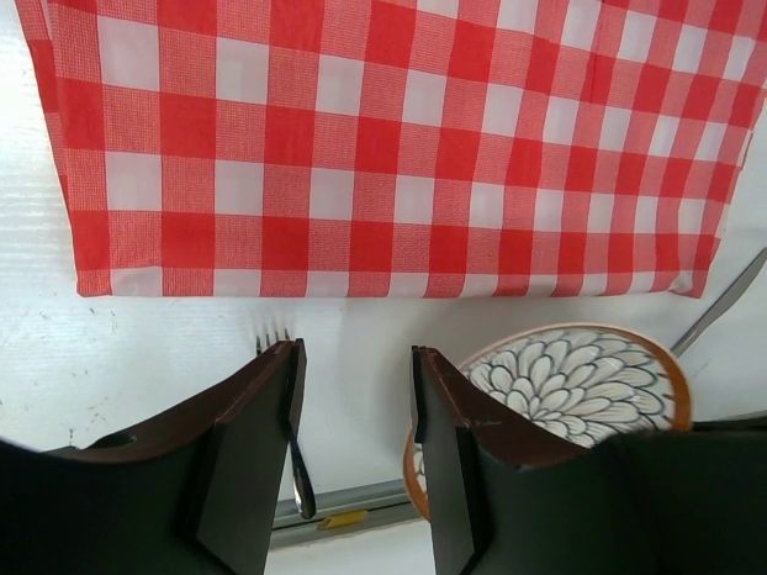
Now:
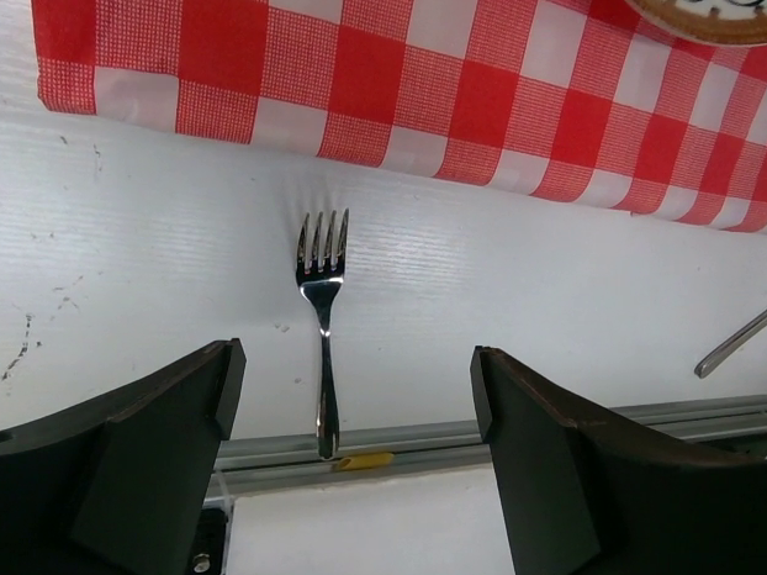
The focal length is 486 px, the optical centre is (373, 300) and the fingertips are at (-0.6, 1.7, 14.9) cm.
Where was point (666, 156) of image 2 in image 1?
[522, 255]
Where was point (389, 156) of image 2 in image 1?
[309, 289]
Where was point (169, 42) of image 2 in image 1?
[154, 247]
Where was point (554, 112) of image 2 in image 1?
[425, 242]
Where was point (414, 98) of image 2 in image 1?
[321, 250]
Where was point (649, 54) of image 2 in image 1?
[488, 193]
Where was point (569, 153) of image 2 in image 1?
[443, 267]
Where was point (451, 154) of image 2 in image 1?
[354, 281]
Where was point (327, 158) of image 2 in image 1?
[266, 297]
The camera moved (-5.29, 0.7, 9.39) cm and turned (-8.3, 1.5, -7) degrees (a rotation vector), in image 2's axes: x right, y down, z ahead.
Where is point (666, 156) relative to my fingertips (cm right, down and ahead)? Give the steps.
Same point in image 1: (522, 255)
Lens distortion: small
Without the rotation = (522, 255) rotated by (8.3, -1.5, 7) degrees = (520, 202)
Parallax in x = 520 - 666 = -146 px
Pixels from centre = 520 - 373 = 147 px
Depth = (focal length × move right - pixels from centre × move ahead) / parallax = (486 × (-5.29) - 147 × 9.39) / (-146) = (-2570.94 - 1380.33) / (-146) = -3951.27 / (-146) = 27.1 cm
Right of the camera ≈ 16.5 cm
Down from the camera ≈ -8.2 cm
From the fingertips = (right, down, depth) - fingertips = (16.5, -8.2, 27.1) - (-0.6, 1.7, 14.9) = (17.1, -9.9, 12.2) cm
Would closing now pinch that exact spot? no
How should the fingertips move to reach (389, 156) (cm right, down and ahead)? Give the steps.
Same point in image 1: (309, 289)
Lens distortion: small
Without the rotation = (309, 289) rotated by (8.3, -1.5, 7) degrees = (301, 209)
Parallax in x = 301 - 389 = -88 px
Pixels from centre = 301 - 373 = -72 px
Depth = (focal length × move right - pixels from centre × move ahead) / parallax = (486 × (-5.29) - (-72) × 9.39) / (-88) = (-2570.94 - (-676.08)) / (-88) = -1894.86 / (-88) = 21.5 cm
Right of the camera = (x - centre x) × depth / focal length = (389 - 373) × 21.5 / 486 = 0.7 cm
Down from the camera = (y - centre y) × depth / focal length = (156 - 300) × 21.5 / 486 = -6.4 cm
From the fingertips = (right, down, depth) - fingertips = (0.7, -6.4, 21.5) - (-0.6, 1.7, 14.9) = (1.3, -8.1, 6.6) cm
Would closing now pinch that exact spot? no
